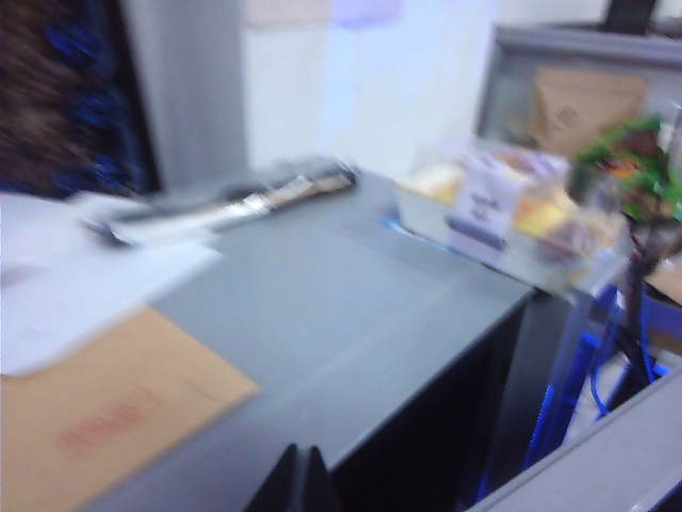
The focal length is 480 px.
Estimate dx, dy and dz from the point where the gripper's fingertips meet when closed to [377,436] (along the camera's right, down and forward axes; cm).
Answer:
(2.1, 3.5, 10.3)

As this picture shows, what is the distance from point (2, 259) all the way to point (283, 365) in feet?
0.632

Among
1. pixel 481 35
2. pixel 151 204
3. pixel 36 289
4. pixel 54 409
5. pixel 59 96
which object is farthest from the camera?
pixel 481 35

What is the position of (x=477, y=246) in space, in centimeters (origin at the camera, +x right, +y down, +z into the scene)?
(8.3, -0.7, 31.6)

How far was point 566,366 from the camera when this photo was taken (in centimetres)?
32.5

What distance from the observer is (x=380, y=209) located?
0.392 m

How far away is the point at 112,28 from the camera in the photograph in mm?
509

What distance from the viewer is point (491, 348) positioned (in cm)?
29.8

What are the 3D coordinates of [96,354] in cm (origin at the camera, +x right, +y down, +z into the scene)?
(-11.6, 4.4, 22.2)

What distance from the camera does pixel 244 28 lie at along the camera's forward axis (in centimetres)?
54.3

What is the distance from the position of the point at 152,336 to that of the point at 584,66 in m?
1.051

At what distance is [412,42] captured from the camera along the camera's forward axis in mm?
774

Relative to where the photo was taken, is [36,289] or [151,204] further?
[151,204]

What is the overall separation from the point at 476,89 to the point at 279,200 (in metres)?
0.747

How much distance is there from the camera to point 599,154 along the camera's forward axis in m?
0.897

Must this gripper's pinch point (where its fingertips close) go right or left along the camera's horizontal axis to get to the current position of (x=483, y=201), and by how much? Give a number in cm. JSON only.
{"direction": "right", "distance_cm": 9.3}

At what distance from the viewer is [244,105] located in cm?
58.1

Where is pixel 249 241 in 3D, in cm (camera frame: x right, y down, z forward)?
(-6.9, -1.1, 33.1)

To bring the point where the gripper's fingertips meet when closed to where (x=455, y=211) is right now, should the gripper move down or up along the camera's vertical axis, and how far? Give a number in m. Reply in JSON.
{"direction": "up", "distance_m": 0.068}

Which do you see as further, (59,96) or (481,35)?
(481,35)

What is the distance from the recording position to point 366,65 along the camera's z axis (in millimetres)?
711

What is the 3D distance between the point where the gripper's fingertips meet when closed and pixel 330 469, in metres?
0.090

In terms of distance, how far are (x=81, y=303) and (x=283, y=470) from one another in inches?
8.42

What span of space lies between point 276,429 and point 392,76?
2.246 feet

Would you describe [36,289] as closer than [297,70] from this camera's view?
Yes

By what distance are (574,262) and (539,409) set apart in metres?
0.124

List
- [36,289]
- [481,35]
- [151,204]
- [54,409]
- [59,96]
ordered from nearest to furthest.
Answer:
1. [54,409]
2. [36,289]
3. [151,204]
4. [59,96]
5. [481,35]
